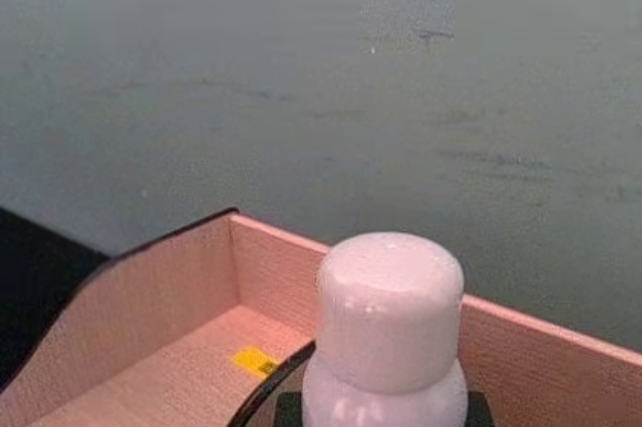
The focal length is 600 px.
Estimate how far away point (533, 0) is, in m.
0.259
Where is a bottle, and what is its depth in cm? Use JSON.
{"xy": [382, 377], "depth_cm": 12.9}
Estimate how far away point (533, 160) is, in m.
0.286
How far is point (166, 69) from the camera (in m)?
0.426
